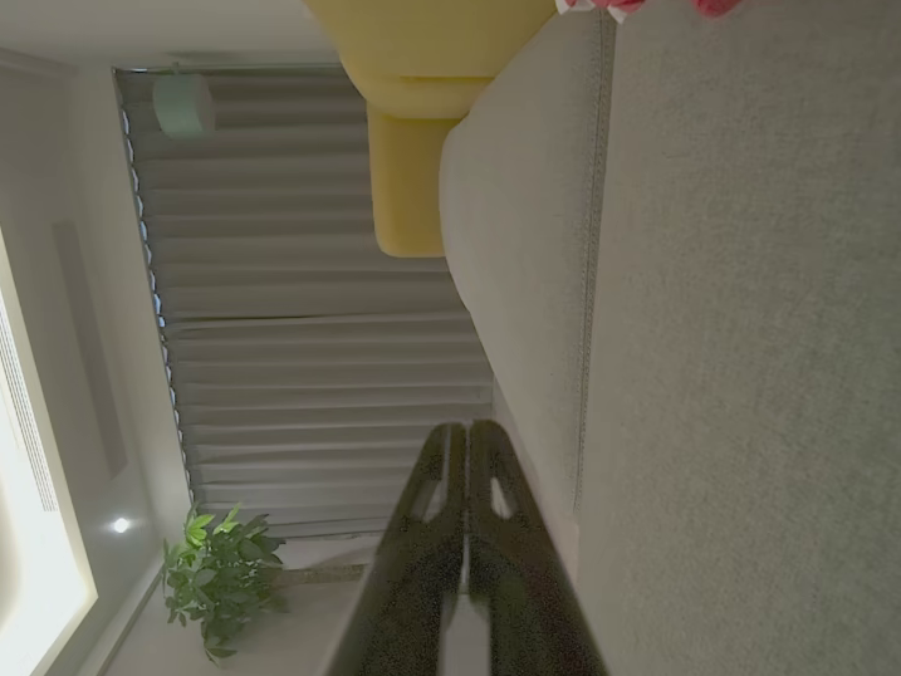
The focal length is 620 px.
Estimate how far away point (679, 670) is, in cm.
25.6
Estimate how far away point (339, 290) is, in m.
3.745
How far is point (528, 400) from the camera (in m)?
0.732
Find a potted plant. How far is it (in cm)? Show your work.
Position in the image: (223, 573)
Edges: (184, 540), (264, 612)
Size in pixels = √((264 − 184)² + (612 − 540)²) = 108 px
True size ≈ 62.5 cm
Depth = focal length × true size ÷ size in pixels = 620 × 62.5 ÷ 108 = 358.8 cm
